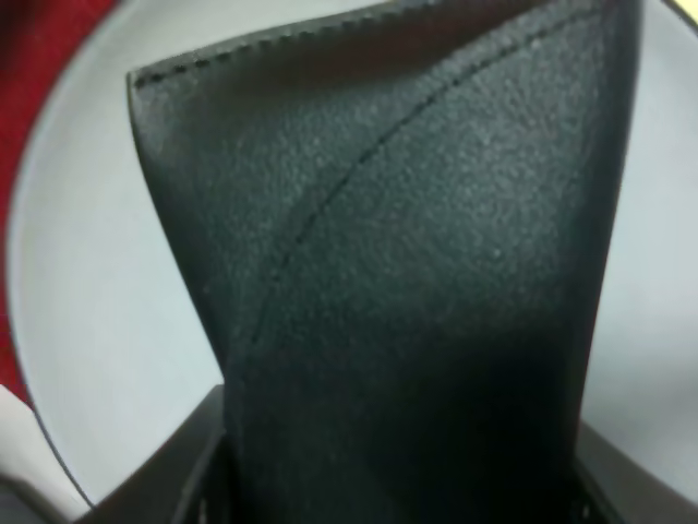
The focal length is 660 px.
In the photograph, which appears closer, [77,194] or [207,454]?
[207,454]

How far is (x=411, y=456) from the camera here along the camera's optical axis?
0.083 metres

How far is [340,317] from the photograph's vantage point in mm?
79

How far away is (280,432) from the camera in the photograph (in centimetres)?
8.3

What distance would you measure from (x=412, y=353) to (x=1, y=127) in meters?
0.166

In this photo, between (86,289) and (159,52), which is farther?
(86,289)

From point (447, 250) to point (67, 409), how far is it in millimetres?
179

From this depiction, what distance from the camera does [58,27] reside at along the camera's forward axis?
7.31 inches

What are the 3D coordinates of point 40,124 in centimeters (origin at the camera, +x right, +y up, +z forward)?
(-8.9, 4.0, 19.3)

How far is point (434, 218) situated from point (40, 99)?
158mm

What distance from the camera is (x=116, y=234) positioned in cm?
20.1

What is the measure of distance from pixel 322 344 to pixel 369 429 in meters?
0.012

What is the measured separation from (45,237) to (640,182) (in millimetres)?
175

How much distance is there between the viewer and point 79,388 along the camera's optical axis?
0.701 feet

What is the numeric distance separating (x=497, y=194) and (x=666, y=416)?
0.163m

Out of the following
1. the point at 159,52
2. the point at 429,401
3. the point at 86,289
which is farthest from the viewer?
the point at 86,289

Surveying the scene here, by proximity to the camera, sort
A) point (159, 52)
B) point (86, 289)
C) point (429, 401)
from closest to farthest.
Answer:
point (429, 401), point (159, 52), point (86, 289)

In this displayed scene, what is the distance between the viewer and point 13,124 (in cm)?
19.5

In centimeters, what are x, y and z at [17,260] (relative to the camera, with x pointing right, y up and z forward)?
(-10.2, 0.1, 20.5)

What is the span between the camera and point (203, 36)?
18.3cm

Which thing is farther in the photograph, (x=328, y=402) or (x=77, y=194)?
(x=77, y=194)

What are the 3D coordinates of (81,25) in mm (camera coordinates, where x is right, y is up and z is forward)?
(-74, 65, 185)

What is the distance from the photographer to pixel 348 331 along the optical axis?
0.079 meters
